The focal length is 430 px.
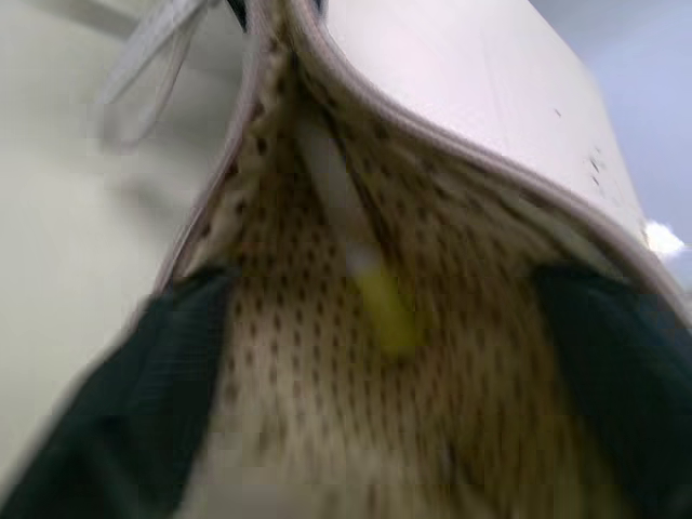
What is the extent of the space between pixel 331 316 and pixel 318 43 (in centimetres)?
7.9

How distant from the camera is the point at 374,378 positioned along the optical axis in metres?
0.142

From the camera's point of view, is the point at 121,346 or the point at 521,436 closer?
the point at 121,346

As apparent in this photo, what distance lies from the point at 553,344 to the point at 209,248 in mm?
77

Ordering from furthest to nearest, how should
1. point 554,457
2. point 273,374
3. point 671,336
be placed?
point 273,374, point 554,457, point 671,336

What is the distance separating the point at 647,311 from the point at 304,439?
0.313 feet

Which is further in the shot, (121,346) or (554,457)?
(554,457)

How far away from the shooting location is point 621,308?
71 mm

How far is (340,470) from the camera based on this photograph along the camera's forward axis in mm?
127

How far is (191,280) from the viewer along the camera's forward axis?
0.086 metres

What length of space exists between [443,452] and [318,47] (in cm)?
11.6

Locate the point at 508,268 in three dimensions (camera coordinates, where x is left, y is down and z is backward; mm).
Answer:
(-40, 2, -101)

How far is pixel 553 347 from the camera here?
0.296 ft

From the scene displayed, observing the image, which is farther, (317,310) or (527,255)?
(317,310)

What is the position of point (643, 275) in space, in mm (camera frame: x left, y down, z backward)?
(-52, 3, -73)

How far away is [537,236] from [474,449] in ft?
0.223

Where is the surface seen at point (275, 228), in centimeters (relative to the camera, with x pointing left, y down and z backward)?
(1.9, -0.9, -12.6)

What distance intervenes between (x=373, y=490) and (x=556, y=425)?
6.2 cm

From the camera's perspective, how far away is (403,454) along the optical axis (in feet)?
0.436

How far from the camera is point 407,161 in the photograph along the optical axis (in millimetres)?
96

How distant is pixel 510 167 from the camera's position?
0.083 m

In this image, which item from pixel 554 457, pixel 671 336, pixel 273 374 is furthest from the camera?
pixel 273 374

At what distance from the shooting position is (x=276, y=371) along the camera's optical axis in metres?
0.128
